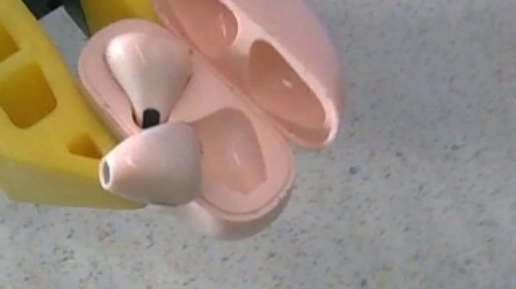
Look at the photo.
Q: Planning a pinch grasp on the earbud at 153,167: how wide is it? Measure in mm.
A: 16
